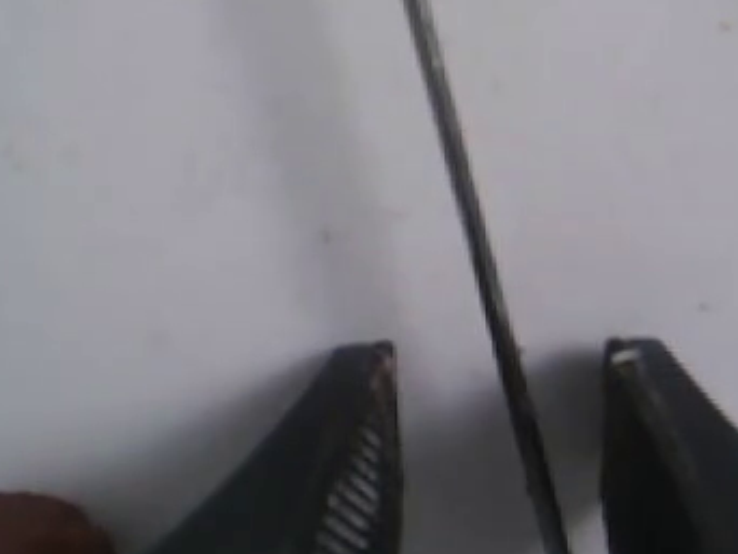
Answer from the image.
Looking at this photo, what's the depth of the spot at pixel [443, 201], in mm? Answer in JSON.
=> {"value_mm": 115}
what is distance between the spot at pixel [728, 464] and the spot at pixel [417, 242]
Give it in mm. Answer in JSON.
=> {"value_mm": 42}
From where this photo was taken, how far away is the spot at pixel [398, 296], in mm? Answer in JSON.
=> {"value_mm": 119}
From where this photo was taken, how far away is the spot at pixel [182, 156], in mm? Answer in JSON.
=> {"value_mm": 115}
